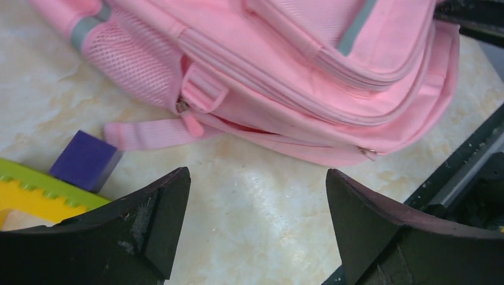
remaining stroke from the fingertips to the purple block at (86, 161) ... 3.4 centimeters
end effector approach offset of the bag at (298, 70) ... 8.4 centimeters
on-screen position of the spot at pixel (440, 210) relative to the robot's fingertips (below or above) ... below
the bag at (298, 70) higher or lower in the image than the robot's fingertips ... higher
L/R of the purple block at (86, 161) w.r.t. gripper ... left
